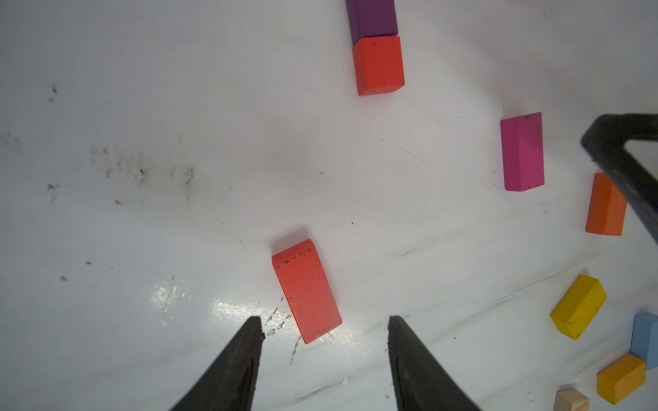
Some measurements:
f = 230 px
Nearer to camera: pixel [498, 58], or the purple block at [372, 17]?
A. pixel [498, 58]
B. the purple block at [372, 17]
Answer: B
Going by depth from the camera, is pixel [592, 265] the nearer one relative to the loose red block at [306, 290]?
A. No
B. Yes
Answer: A
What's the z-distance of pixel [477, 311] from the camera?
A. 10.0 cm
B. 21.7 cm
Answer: B
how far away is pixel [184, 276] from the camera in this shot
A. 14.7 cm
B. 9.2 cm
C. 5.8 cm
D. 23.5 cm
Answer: A
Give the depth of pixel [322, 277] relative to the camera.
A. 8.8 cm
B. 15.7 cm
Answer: B
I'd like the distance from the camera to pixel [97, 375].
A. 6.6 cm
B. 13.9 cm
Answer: B
